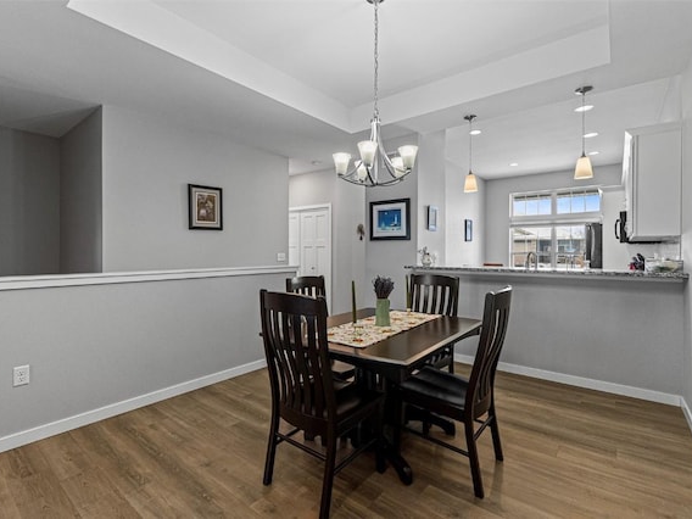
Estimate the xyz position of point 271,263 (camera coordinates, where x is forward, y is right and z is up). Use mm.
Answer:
(4793, -949, -53)

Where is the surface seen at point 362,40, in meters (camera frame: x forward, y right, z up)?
(2.76, 0.11, 1.57)

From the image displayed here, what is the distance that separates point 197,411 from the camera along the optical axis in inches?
114

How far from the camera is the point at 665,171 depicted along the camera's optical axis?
2.88 metres

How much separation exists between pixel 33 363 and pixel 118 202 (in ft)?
4.82

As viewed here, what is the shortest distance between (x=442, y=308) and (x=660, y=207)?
1.73 m

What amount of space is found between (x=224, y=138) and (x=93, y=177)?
138cm

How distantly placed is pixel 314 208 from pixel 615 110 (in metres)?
3.98

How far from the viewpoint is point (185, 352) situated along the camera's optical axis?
10.9ft

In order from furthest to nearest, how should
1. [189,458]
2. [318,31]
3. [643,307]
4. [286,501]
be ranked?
[643,307] → [318,31] → [189,458] → [286,501]

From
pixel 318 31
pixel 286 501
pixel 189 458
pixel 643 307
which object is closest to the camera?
pixel 286 501

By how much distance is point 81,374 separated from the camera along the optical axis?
266cm

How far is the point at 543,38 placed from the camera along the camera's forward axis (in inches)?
111

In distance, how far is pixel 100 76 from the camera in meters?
2.66

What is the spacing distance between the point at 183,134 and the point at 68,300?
1.97m

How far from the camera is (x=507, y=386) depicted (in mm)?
3403

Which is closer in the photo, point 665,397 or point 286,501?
point 286,501

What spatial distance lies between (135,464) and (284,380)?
109 cm

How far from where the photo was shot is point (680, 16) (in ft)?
7.08

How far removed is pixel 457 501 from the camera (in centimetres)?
187

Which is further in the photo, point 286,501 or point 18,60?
point 18,60

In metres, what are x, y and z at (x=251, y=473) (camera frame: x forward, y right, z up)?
(2.09, -0.52, -1.17)

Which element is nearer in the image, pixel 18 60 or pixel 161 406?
pixel 18 60
